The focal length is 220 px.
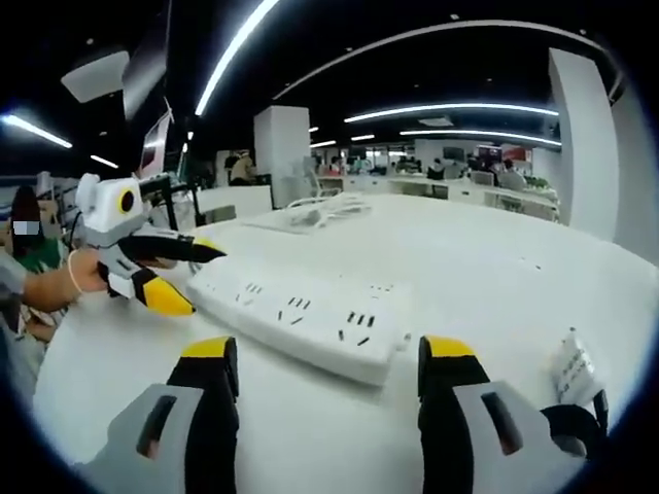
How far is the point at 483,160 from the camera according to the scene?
11.242 feet

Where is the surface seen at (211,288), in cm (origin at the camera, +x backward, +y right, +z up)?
(-17.6, -10.6, -3.9)

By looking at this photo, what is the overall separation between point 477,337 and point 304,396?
131mm

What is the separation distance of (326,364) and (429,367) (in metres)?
0.063

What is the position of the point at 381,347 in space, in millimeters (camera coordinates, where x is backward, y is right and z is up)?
(-106, 29, -55)

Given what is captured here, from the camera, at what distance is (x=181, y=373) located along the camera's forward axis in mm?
62

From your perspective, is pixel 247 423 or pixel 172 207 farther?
pixel 172 207

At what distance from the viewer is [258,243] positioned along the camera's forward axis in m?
0.381

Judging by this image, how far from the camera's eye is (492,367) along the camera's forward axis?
96mm

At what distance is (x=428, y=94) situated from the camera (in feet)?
10.790

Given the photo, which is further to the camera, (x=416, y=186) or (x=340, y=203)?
(x=416, y=186)

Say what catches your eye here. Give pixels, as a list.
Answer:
- small white block (573, 367)

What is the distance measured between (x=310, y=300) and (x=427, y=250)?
0.732 feet

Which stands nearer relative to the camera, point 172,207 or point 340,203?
point 340,203

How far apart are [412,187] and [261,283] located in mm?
2703

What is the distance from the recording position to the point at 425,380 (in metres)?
0.077

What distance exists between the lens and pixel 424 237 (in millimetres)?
362

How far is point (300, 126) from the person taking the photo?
4225 mm
